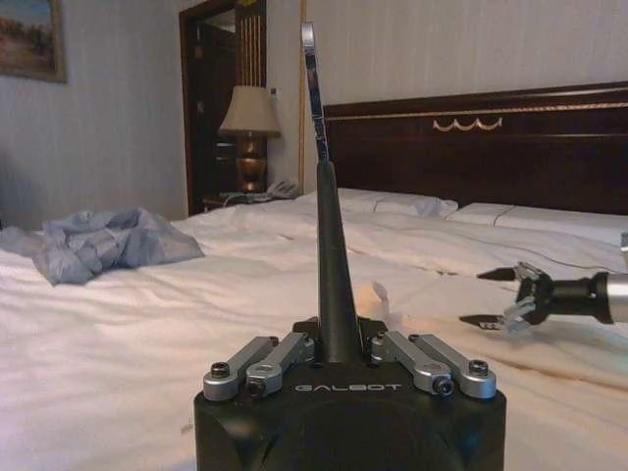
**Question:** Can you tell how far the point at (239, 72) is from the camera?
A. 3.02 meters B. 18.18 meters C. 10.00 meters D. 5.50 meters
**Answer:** A

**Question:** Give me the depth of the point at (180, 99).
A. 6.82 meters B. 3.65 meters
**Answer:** B

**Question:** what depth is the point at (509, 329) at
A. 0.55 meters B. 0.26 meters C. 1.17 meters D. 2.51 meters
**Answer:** A

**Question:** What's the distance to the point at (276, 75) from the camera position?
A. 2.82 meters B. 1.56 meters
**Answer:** A

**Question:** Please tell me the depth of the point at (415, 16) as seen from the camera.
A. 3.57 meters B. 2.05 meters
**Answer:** B

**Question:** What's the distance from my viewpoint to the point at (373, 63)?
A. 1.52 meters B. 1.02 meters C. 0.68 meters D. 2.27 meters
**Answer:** D

